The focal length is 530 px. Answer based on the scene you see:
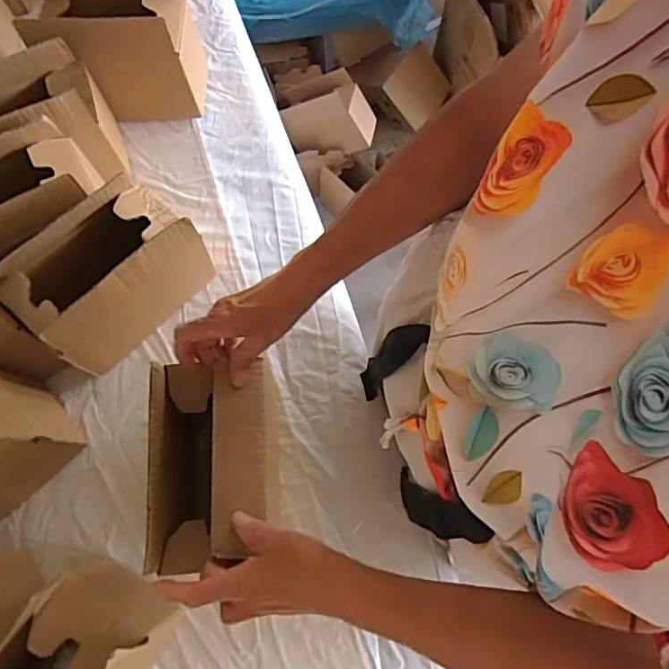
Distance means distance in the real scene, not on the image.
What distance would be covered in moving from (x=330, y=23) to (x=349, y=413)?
1.222 metres

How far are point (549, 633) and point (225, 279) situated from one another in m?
0.502

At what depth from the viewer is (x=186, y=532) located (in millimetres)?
502

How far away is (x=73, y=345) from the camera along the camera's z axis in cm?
52.1

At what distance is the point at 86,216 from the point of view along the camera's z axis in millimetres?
529

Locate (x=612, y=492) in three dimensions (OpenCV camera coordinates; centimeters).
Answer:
(10.5, 5.8, 20.1)

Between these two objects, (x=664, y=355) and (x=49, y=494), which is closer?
(x=664, y=355)

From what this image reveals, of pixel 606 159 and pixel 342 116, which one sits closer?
pixel 606 159

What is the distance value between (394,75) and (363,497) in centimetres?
121.2

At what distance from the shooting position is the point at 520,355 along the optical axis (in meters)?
0.240

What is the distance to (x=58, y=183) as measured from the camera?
1.727 ft

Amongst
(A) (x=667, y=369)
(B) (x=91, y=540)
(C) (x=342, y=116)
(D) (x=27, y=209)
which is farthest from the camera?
(C) (x=342, y=116)

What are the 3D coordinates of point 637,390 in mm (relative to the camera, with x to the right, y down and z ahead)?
(105, 18, 182)

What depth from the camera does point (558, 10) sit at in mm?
249

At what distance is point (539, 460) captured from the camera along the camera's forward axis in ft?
0.868

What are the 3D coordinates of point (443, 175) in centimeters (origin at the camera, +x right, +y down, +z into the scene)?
(8.4, -12.3, 38.7)

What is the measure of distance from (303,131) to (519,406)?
1138 mm

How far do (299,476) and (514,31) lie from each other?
1.206 metres

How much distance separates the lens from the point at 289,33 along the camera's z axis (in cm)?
139.5

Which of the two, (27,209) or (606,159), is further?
(27,209)

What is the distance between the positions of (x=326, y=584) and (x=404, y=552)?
0.217m

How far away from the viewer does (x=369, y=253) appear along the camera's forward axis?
43.5 cm

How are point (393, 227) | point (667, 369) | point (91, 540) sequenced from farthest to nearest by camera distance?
point (91, 540), point (393, 227), point (667, 369)
